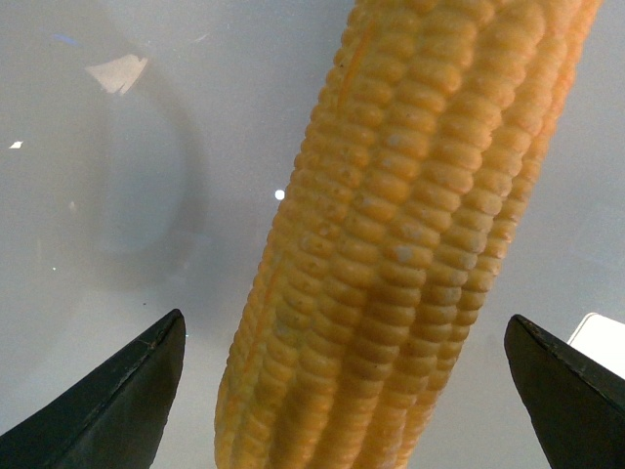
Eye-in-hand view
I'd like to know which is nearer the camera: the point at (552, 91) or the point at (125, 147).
The point at (552, 91) sits closer.
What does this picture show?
A close-up view of a yellow-orange ear of corn between two dark gripper fingertips, with a plain grey surface behind it.
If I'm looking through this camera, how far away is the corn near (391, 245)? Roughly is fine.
Roughly 66 mm from the viewpoint.
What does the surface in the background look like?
It is a smooth, plain grey surface with a few small light specks and marks.
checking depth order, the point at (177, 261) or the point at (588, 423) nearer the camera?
the point at (588, 423)
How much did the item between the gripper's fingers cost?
The photo can't show what it cost, so I can't tell.
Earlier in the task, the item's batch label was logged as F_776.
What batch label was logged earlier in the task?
The batch label logged was F_776.
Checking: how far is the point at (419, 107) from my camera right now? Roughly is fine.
63 mm from the camera.
